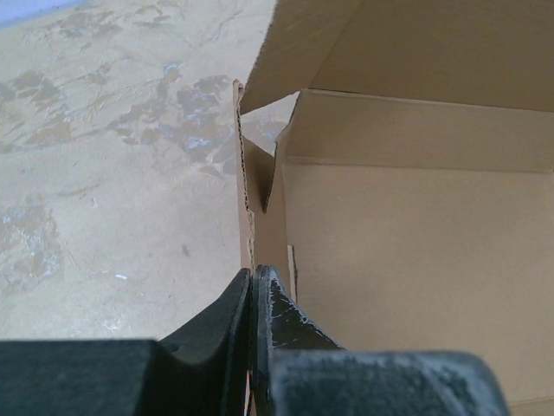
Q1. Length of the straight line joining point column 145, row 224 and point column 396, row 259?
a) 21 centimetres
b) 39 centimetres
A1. a

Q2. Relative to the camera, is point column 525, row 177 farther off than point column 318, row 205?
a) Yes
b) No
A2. a

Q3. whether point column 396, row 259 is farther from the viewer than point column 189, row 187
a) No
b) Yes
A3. a

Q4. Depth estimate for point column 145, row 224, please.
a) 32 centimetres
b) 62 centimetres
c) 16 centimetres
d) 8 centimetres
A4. a

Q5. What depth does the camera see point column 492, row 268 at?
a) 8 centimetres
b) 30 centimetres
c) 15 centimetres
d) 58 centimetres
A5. b

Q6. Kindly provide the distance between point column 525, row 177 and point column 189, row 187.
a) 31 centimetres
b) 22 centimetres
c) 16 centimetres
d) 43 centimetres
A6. a

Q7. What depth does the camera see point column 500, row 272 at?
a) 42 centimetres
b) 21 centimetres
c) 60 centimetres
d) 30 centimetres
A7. d

